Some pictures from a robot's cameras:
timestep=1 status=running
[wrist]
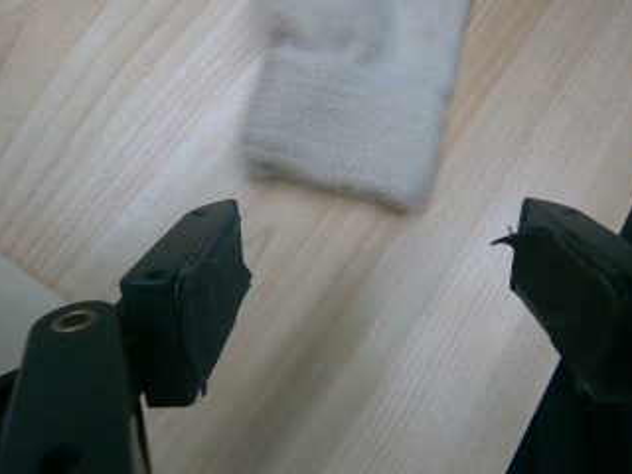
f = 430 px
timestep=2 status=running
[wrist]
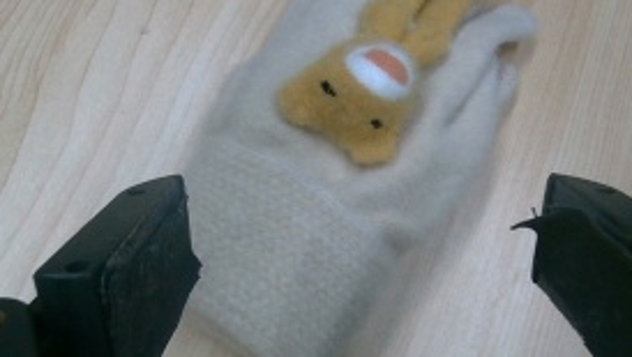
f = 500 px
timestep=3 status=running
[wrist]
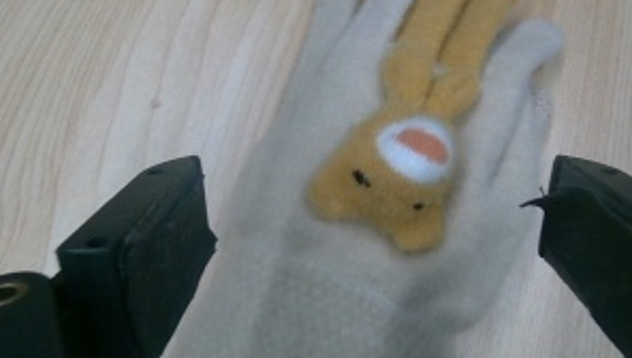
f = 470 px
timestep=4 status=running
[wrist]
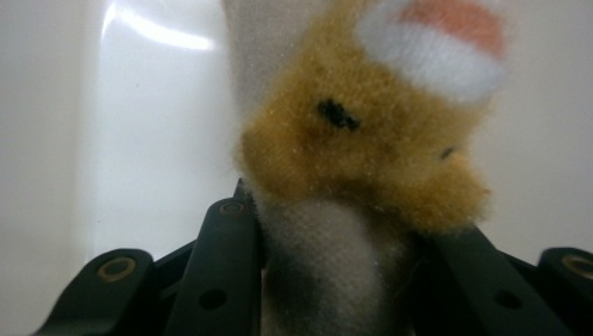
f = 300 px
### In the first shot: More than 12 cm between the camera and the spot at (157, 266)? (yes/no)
no

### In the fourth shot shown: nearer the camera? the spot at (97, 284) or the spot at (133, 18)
spot at (97, 284)

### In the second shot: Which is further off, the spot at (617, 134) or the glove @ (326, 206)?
spot at (617, 134)

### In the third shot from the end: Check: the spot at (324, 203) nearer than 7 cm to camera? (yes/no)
no

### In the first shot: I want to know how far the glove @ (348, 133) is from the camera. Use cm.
17.2

